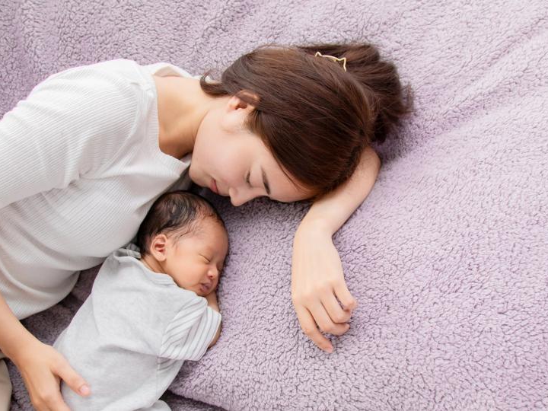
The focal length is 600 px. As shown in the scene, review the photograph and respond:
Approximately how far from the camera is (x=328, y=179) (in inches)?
42.0

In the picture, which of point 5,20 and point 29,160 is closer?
point 29,160

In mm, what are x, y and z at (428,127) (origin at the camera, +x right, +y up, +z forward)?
(308, 155, 1192)

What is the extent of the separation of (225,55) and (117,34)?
24 cm

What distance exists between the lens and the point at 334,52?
3.84ft

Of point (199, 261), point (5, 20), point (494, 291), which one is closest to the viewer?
point (494, 291)

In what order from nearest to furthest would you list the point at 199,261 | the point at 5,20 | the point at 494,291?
the point at 494,291 → the point at 199,261 → the point at 5,20

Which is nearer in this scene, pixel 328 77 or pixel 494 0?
pixel 328 77

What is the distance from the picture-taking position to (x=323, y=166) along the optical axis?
1.04 m

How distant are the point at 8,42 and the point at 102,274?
575 millimetres

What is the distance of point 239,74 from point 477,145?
1.47ft

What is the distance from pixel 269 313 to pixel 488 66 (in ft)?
2.10

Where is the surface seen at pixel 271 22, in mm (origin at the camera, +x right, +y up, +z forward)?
(-6, 399, 1309)

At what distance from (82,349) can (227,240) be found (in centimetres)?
33

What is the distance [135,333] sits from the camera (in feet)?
3.41

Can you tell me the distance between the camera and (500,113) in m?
1.10

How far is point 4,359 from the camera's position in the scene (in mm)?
1223

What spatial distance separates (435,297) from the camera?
3.11ft

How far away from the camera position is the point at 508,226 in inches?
37.6

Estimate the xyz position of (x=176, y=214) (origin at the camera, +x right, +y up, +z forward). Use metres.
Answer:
(-0.18, -0.02, 1.11)

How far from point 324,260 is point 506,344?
0.30 meters

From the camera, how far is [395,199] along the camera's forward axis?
1102 millimetres

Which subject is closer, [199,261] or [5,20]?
[199,261]
